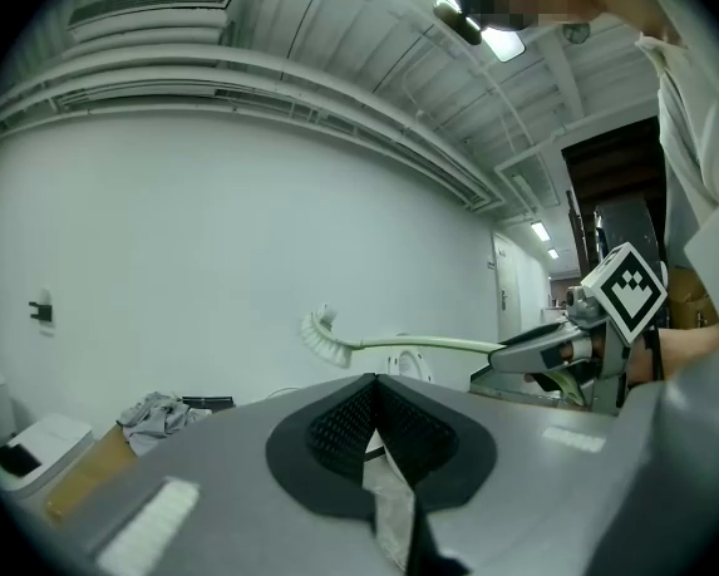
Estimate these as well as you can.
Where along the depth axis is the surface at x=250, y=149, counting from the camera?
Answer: 1.00 meters
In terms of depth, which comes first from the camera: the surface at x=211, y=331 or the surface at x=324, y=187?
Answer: the surface at x=211, y=331
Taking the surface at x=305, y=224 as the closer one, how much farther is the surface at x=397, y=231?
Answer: 0.37 meters
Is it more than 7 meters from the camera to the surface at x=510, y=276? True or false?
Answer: false
